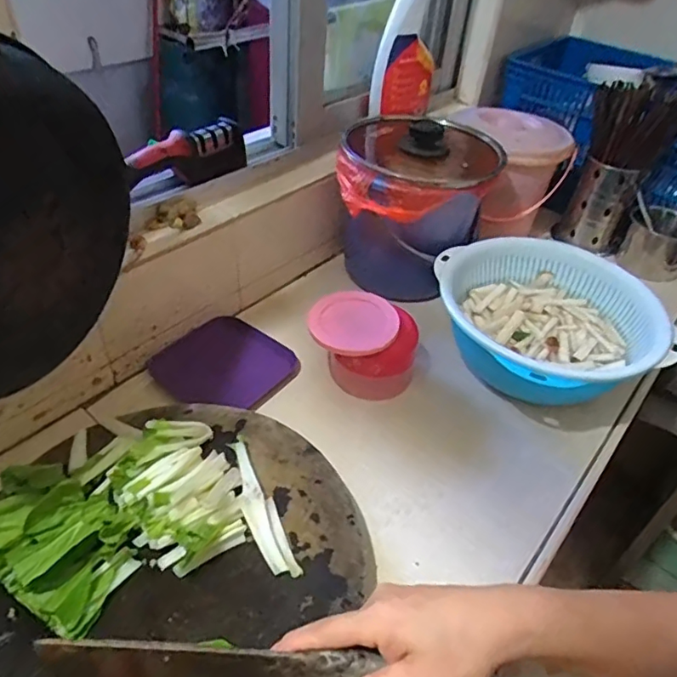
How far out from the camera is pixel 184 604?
443mm

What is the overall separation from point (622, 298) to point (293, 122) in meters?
0.506

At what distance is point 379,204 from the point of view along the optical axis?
67.9 centimetres

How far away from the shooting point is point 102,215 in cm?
45.5

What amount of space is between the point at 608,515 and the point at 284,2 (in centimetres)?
135.8

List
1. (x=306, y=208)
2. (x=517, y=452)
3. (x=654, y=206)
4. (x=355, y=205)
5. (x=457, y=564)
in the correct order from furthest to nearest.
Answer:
(x=654, y=206), (x=306, y=208), (x=355, y=205), (x=517, y=452), (x=457, y=564)

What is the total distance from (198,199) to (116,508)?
37.3cm

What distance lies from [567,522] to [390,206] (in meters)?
0.405

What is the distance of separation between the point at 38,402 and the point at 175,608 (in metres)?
0.283

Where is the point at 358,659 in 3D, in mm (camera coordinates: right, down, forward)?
(12, 200, 341)

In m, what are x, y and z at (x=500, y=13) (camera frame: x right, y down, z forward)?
(0.285, -0.572, 0.966)

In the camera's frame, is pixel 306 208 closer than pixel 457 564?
No

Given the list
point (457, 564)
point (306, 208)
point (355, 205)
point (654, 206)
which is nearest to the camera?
point (457, 564)

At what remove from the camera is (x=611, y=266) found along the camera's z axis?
0.731m

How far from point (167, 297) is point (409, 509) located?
37.8cm

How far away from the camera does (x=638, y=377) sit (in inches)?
23.21

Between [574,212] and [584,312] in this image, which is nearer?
[584,312]

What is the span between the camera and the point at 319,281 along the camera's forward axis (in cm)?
88.4

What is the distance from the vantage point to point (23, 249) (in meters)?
0.390

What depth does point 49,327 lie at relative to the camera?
0.437 metres

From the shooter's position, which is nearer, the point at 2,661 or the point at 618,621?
the point at 618,621

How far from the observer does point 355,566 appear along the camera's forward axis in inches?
18.71

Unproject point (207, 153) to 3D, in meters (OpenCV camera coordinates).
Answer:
(-0.163, -0.230, 0.684)
